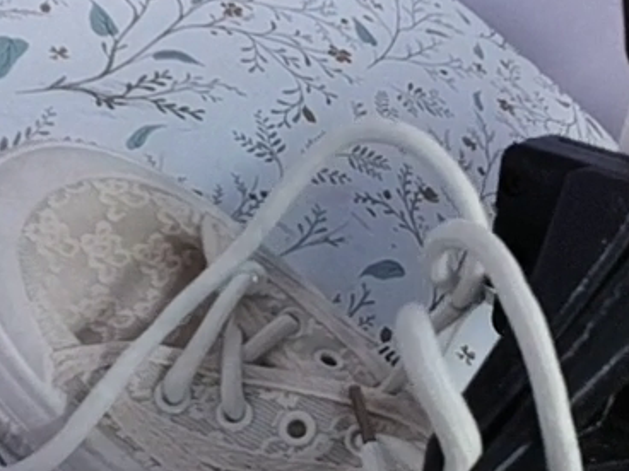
Q1. What is the range offset of pixel [344, 323] behind pixel [17, 217]?
A: 1.2 inches
B: 0.6 inches
C: 0.3 inches
A1. A

Q2. From this vantage point, how far off is pixel [252, 45]?
A: 19.1 inches
B: 8.6 inches
C: 12.8 inches
A2. C

Q3. What depth does the camera see pixel [417, 250] at?
A: 11.3 inches
B: 24.1 inches
C: 5.3 inches
D: 51.2 inches
A3. A

Q4. At what distance from the camera does pixel [559, 53] appear?
A: 10.5 inches
B: 2.3 inches
C: 22.7 inches
D: 4.9 inches
A4. C

Q5. In this picture, how far from the camera is pixel [158, 115]?
A: 15.9 inches
B: 24.9 inches
C: 10.2 inches
A5. C

Q6. Find the distance between pixel [267, 142] and the camera.
A: 18.4 inches
B: 11.1 inches
A6. B

